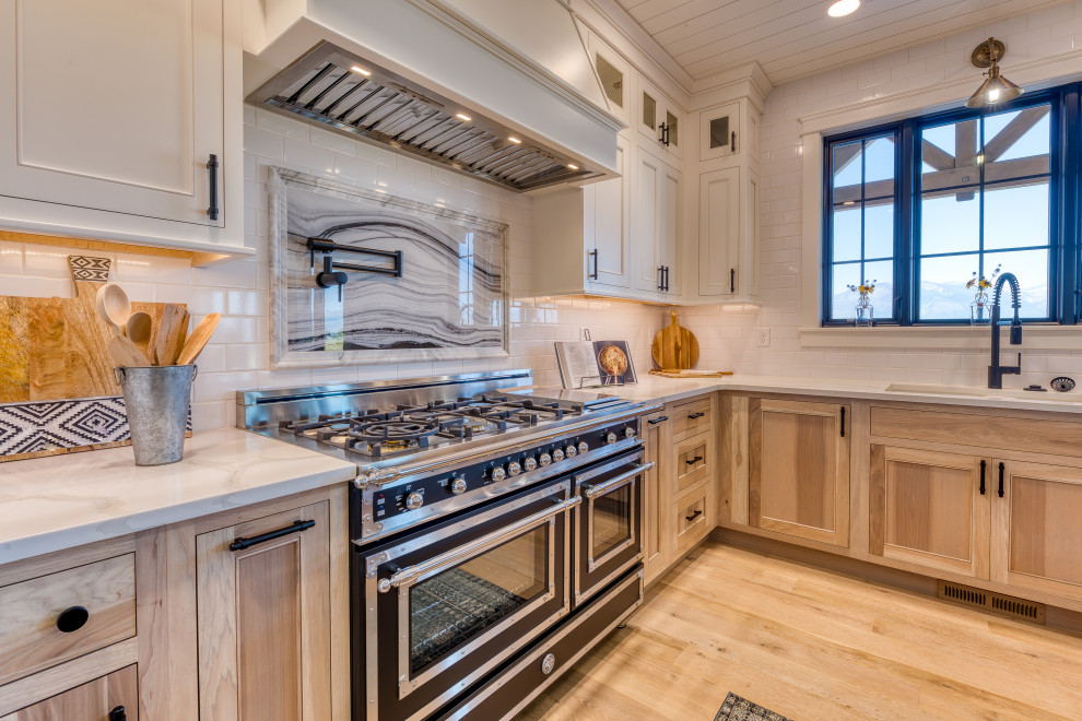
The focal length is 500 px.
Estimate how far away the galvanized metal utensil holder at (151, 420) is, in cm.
107.6
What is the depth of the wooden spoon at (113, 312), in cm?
106.1
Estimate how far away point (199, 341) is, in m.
1.145
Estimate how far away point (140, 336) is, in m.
1.110
